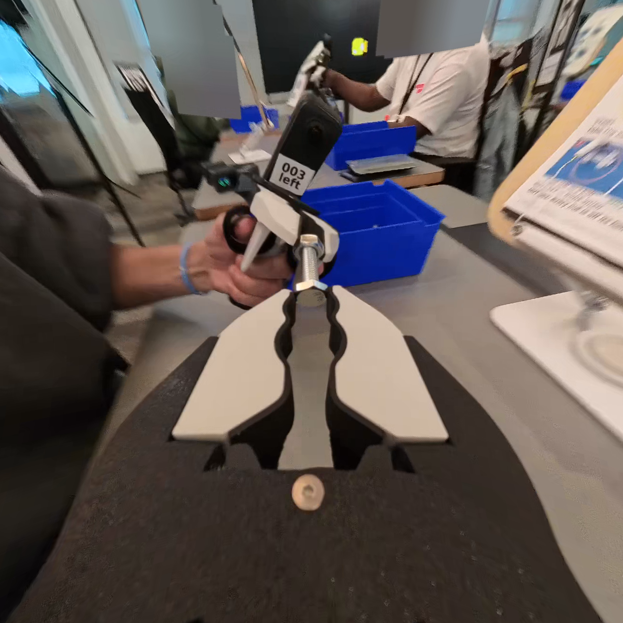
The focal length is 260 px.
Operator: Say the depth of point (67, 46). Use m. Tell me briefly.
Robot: The range from the camera to point (67, 46) is 3.238 metres.
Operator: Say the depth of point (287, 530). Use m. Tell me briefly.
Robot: The range from the camera to point (287, 530) is 0.044 metres.
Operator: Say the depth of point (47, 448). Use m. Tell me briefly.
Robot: The range from the camera to point (47, 448) is 0.249 metres.
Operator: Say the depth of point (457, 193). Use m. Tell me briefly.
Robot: The range from the camera to point (457, 193) is 0.711 metres.
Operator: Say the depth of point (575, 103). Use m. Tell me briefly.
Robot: The range from the camera to point (575, 103) is 0.258 metres.
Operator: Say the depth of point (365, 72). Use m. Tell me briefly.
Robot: The range from the camera to point (365, 72) is 3.192 metres.
